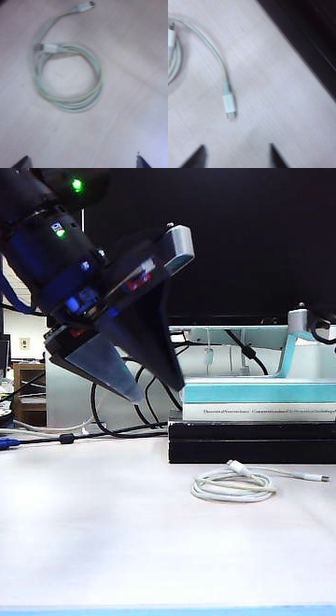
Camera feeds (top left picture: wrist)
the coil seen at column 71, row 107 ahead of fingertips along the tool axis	3.8 inches
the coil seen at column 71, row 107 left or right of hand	Left
